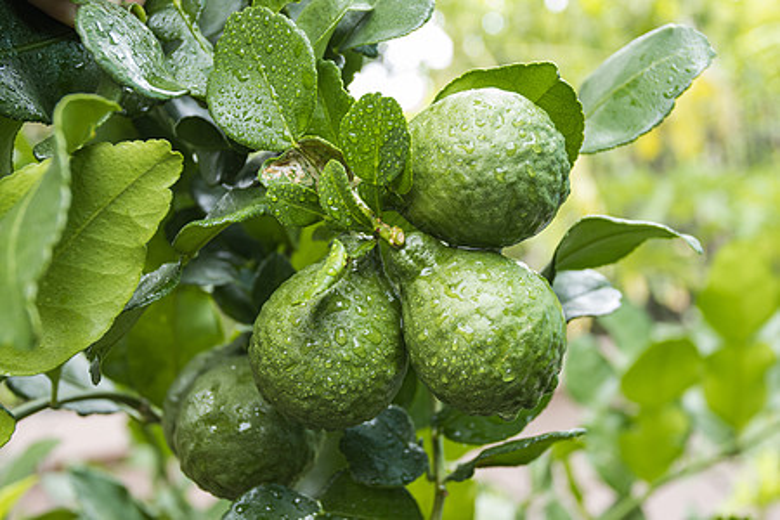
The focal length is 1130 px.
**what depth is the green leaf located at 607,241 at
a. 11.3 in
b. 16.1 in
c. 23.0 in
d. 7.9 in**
b.

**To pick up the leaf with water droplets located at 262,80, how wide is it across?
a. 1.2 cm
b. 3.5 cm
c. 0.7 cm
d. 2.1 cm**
b.

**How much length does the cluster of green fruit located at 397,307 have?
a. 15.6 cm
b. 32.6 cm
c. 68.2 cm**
a.

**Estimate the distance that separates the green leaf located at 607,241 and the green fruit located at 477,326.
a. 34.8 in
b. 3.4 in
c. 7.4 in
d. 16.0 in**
b.

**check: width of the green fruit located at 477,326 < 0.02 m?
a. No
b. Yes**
a.

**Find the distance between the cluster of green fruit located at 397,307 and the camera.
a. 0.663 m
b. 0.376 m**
b.

